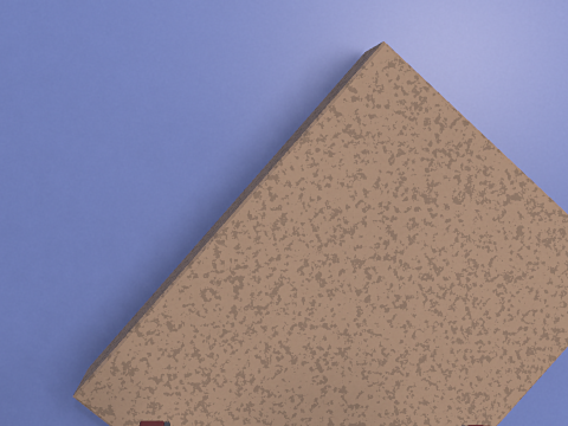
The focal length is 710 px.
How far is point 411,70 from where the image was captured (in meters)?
0.195

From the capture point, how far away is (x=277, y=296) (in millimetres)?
198

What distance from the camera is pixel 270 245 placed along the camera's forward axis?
196mm

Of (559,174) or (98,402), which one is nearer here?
(98,402)

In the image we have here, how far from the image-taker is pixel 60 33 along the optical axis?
210 millimetres

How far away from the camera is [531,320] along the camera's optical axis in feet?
0.674

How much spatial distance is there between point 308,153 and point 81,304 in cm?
8.6

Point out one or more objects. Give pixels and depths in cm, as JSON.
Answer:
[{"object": "box", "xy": [363, 279], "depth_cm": 20.0}]

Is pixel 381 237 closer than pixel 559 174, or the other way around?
pixel 381 237

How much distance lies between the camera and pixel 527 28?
223 mm

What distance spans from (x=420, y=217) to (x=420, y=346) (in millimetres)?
37

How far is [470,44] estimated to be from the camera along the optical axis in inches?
8.74

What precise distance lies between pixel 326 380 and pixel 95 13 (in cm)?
12.7

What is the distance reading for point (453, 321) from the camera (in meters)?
0.203

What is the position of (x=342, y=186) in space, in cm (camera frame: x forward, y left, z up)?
(19.6, -1.6, 0.7)

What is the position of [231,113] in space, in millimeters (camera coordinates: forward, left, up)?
(217, 16, 31)

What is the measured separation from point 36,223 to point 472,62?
0.472 ft
